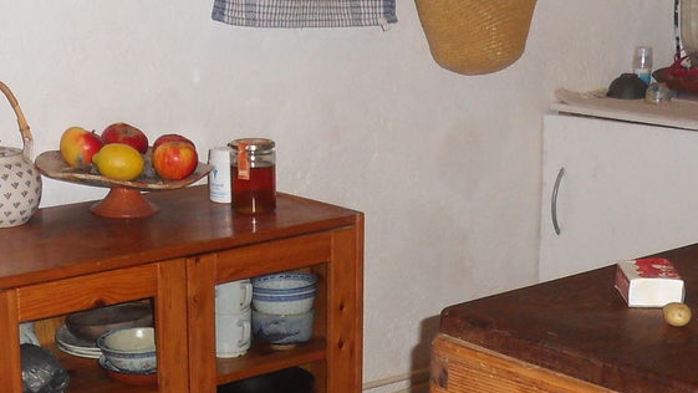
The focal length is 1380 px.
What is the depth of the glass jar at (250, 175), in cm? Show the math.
Edges: (253, 137), (254, 213)
Actual span: about 12.4 cm
Span in pixels = sqrt((254 - 253)^2 + (213 - 137)^2) = 76 px
Depth = focal length * actual span / span in pixels = 1380 * 12.4 / 76 = 225.2 cm
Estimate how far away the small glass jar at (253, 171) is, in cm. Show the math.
Edges: (253, 137), (254, 213)
Actual span: about 12.5 cm
Span in pixels = sqrt((254 - 253)^2 + (213 - 137)^2) = 76 px
Depth = focal length * actual span / span in pixels = 1380 * 12.5 / 76 = 227.0 cm
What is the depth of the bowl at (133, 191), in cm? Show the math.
Edges: (34, 159), (208, 178)
Actual span: about 28.6 cm
Span in pixels = sqrt((208 - 34)^2 + (178 - 159)^2) = 175 px
Depth = focal length * actual span / span in pixels = 1380 * 28.6 / 175 = 225.5 cm
